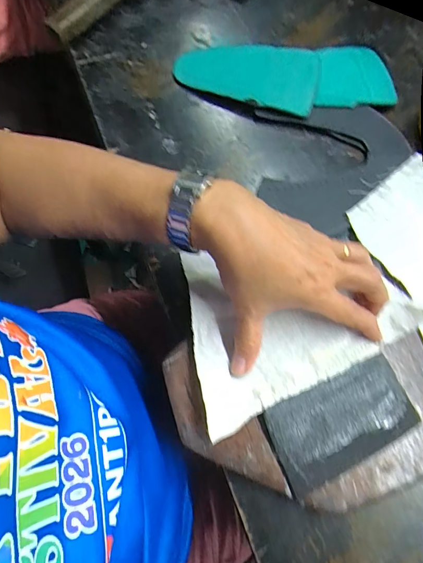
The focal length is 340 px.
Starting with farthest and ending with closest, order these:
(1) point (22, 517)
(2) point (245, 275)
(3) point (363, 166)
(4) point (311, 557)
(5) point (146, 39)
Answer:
(5) point (146, 39), (3) point (363, 166), (4) point (311, 557), (2) point (245, 275), (1) point (22, 517)

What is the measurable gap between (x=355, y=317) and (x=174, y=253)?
170 millimetres

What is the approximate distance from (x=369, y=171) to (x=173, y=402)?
296mm

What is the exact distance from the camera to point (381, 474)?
0.256 metres

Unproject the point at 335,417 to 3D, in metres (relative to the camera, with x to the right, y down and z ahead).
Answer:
(0.096, 0.106, 0.262)

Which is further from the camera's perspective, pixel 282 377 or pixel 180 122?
pixel 180 122

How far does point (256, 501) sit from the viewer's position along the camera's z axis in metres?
0.264

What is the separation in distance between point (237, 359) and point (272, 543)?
140mm

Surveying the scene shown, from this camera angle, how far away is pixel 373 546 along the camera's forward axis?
0.258 m

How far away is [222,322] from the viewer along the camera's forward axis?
0.280 meters

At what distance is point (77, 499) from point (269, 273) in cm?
17.1

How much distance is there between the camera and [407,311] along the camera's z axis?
282 millimetres

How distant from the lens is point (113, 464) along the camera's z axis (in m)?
0.203

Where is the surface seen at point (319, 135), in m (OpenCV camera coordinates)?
(0.117, -0.158, 0.366)

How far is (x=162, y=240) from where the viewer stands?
9.81 inches

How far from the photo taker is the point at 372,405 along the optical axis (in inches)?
10.41

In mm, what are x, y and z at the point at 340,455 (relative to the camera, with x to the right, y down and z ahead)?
(97, 131, 253)

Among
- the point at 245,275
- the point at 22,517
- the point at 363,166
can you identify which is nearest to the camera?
the point at 22,517

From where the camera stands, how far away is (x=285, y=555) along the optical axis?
0.831 feet

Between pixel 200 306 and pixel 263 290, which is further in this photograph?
pixel 200 306

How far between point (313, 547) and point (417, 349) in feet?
0.573

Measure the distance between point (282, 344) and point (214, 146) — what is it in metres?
0.218

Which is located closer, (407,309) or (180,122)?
(407,309)
